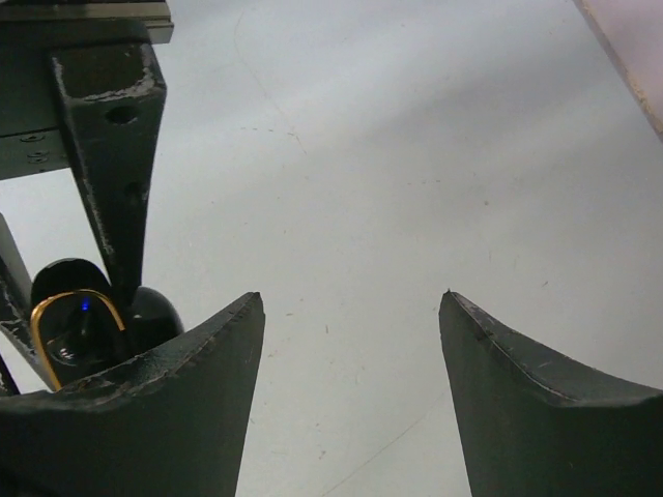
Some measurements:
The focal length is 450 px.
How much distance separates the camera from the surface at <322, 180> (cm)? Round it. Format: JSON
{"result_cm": 44}

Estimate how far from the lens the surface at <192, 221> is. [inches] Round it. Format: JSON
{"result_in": 16}

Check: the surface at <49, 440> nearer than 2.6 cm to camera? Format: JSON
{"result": false}

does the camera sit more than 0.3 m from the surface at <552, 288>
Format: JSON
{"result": true}

